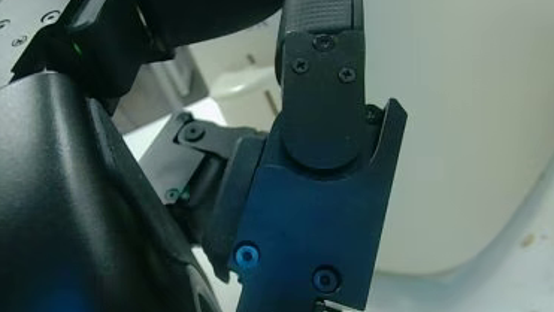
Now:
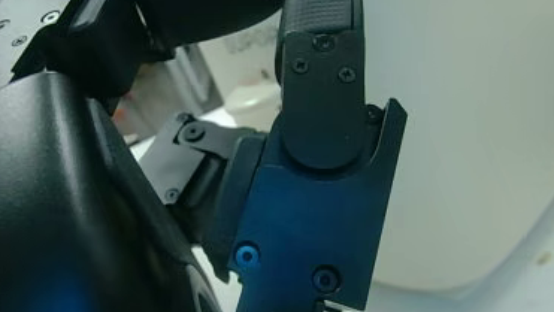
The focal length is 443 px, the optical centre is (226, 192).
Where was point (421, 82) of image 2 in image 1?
[410, 65]
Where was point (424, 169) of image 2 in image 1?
[413, 153]
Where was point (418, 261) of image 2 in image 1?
[408, 246]
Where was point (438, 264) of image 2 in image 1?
[427, 249]
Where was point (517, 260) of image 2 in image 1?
[503, 243]
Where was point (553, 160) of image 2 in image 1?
[536, 143]
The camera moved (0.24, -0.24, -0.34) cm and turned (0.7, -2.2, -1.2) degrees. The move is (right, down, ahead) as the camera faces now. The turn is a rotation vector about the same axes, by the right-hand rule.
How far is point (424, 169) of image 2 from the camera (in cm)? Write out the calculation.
Same point in image 1: (413, 153)
Lens distortion: small
Without the rotation = (413, 153) rotated by (-0.7, 2.2, 1.2) degrees = (434, 162)
Disparity in x = 434 - 424 = 10 px
Pixels from centre = 434 - 226 = 208 px
Depth = (focal length · move right - pixels from centre · move ahead) / disparity = (443 · 0.24 - 208 · (-0.34)) / 10 = (106.32 - (-70.72)) / 10 = 177.04 / 10 = 17.7 cm
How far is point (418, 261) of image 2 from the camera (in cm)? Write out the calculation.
Same point in image 1: (408, 246)
Lens distortion: small
Without the rotation = (408, 246) rotated by (-0.7, 2.2, 1.2) degrees = (427, 257)
Disparity in x = 427 - 418 = 9 px, too small to triangulate
Depth by eye ≈ 20.7 cm
